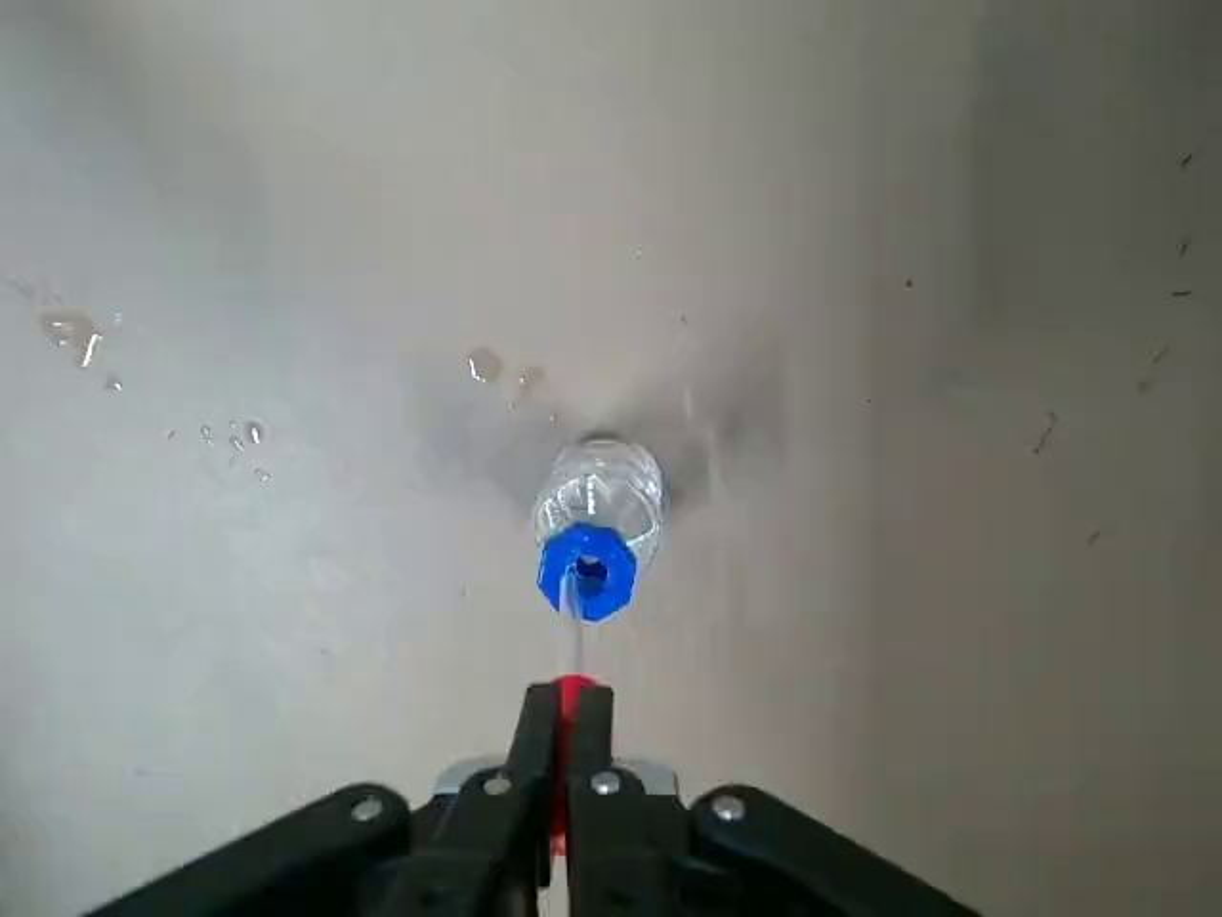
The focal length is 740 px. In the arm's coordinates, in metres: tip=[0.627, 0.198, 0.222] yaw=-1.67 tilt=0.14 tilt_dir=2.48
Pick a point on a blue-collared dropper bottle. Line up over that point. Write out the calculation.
Blue-collared dropper bottle: at (602, 512)
Where the gripper would land: (613, 541)
Error right in the picture ≈ -0.006 m
Error up in the picture ≈ 0.005 m
Picture right, in the arm's axes = (cos(yaw), sin(yaw)) = (cos(-1.67), sin(-1.67)) = (-0.099, -0.995)
Picture up, in the arm's axes = (-sin(yaw), cos(yaw)) = (0.995, -0.099)
Move = error right · picture right + error up · picture up = -0.006 · (-0.099, -0.995) + 0.005 · (0.995, -0.099) = (0.006, 0.005) m
Goal = tip + move = (0.627, 0.198) + (0.006, 0.005) = (0.633, 0.203) m
Distance to move = √(0.006² + 0.005²) = 0.008 m
Lined up already (within 0.02 m)? 0.008 < 0.02, so yes
